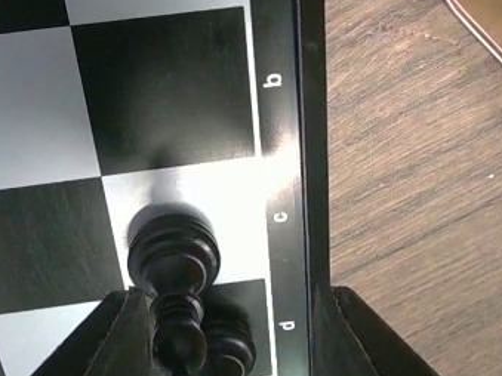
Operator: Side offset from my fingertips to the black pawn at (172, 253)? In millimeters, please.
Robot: Something like 12 millimeters to the left.
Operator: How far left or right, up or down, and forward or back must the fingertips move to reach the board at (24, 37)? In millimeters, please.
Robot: 37 millimeters to the left, 39 millimeters up and 28 millimeters forward from the fingertips.
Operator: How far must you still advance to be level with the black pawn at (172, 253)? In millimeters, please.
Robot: The black pawn at (172, 253): 22 millimeters.
